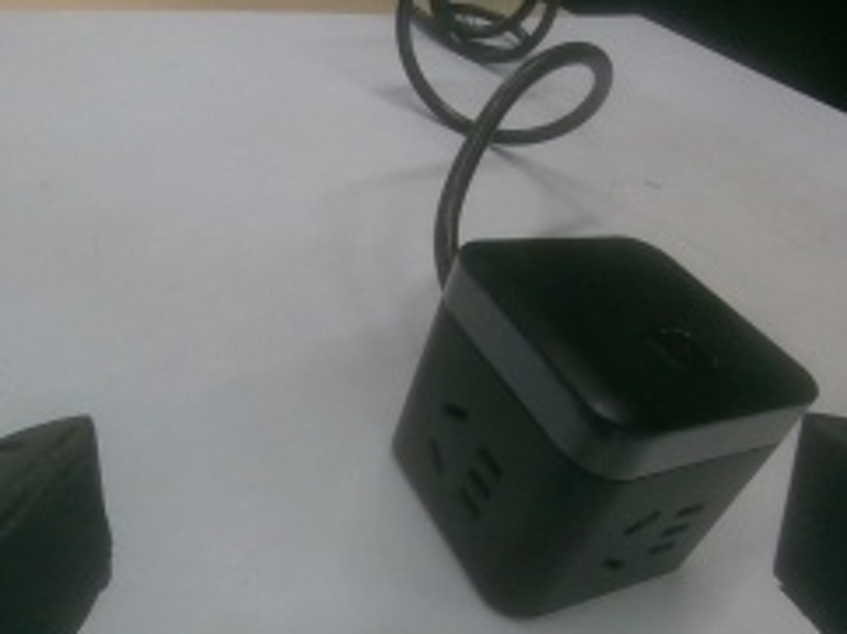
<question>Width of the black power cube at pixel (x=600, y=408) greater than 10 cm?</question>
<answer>Nope.</answer>
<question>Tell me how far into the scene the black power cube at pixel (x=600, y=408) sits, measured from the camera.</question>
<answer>128 mm.</answer>
